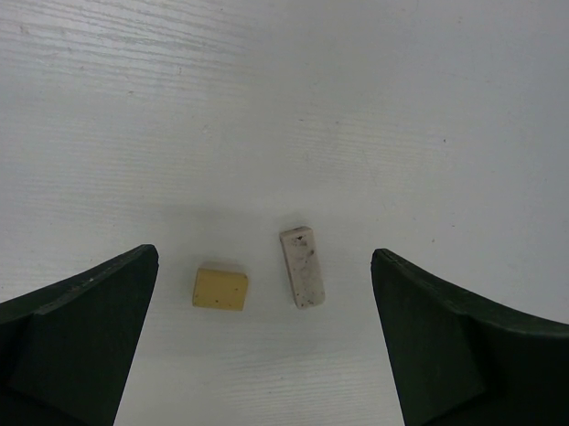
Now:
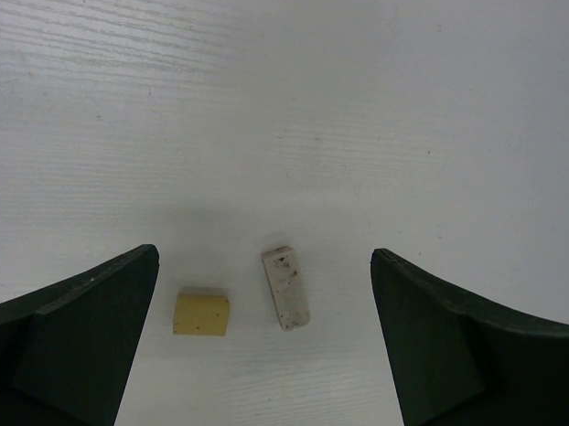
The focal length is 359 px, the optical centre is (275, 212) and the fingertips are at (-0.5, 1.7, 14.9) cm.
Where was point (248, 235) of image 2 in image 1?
[267, 214]
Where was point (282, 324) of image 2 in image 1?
[297, 302]
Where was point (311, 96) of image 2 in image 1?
[333, 81]
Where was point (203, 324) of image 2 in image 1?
[222, 298]
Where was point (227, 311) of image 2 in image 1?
[245, 286]
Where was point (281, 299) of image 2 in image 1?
[297, 277]
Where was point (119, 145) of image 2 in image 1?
[149, 121]
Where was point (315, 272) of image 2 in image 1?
[331, 253]
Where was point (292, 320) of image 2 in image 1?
[307, 298]
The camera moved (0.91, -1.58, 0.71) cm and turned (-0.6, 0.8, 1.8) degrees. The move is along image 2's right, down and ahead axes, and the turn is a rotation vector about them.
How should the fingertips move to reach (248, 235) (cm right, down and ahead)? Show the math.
Same point in image 1: (267, 214)
Lens distortion: small
Without the rotation = (267, 214) rotated by (0.6, -0.8, -1.8) degrees = (262, 211)
Parallax in y = 211 − 235 = -24 px
Pixels from centre = 211 − 212 = -1 px
Depth = (focal length × move down − pixels from centre × move ahead) ÷ parallax = (359 × (-1.58) − (-1) × 0.71) ÷ (-24) = (-567.22 − (-0.71)) ÷ (-24) = -566.51 ÷ (-24) = 23.6 cm
Right of the camera = (x − centre x) × depth ÷ focal length = (248 − 275) × 23.6 ÷ 359 = -1.8 cm
Down from the camera = (y − centre y) × depth ÷ focal length = (235 − 212) × 23.6 ÷ 359 = 1.5 cm
From the fingertips = (right, down, depth) − fingertips = (-1.8, 1.5, 23.6) − (-0.5, 1.7, 14.9) = (-1.3, -0.2, 8.7) cm
Between the fingers? no
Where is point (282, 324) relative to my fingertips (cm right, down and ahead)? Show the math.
Same point in image 1: (297, 302)
Lens distortion: small
Without the rotation = (297, 302) rotated by (0.6, -0.8, -1.8) degrees = (295, 297)
Parallax in y = 297 − 324 = -27 px
Pixels from centre = 297 − 212 = 85 px
Depth = (focal length × move down − pixels from centre × move ahead) ÷ parallax = (359 × (-1.58) − 85 × 0.71) ÷ (-27) = (-567.22 − 60.35) ÷ (-27) = -627.57 ÷ (-27) = 23.2 cm
Right of the camera = (x − centre x) × depth ÷ focal length = (282 − 275) × 23.2 ÷ 359 = 0.5 cm
Down from the camera = (y − centre y) × depth ÷ focal length = (324 − 212) × 23.2 ÷ 359 = 7.2 cm
From the fingertips = (right, down, depth) − fingertips = (0.5, 7.2, 23.2) − (-0.5, 1.7, 14.9) = (1.0, 5.5, 8.3) cm
Between the fingers? no
